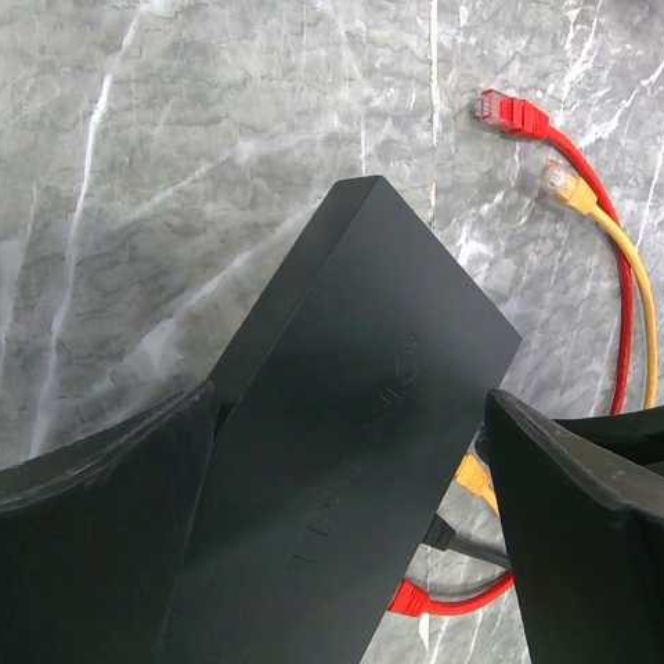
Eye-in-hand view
Q: Estimate depth: the yellow plug at column 472, row 476. Measure in inches.
A: 9.1 inches
Q: Estimate how far from the lens the red plug at column 515, row 116 is. Measure in inches.
A: 9.1 inches
Q: Would a 1 inch slot accommodate the red plug at column 515, row 116 widthwise? (Y/N)
A: Y
